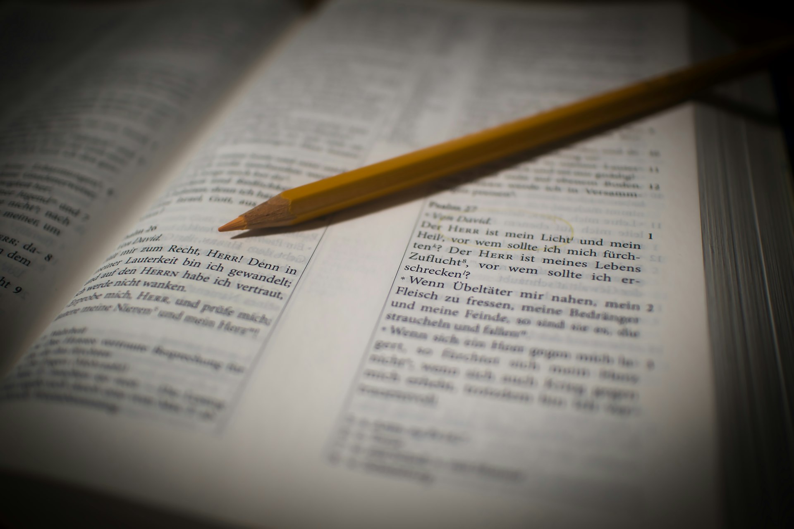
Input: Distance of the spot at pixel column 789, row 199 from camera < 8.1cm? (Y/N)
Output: N.
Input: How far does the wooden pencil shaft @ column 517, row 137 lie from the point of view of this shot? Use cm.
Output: 11.8cm.
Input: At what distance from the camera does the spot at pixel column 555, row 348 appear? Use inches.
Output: 3.5in.
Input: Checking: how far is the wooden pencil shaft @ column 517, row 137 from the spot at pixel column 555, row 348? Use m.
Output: 0.051m.
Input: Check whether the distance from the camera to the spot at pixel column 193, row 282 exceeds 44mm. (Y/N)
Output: Y.
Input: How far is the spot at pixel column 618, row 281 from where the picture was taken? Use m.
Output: 0.097m.
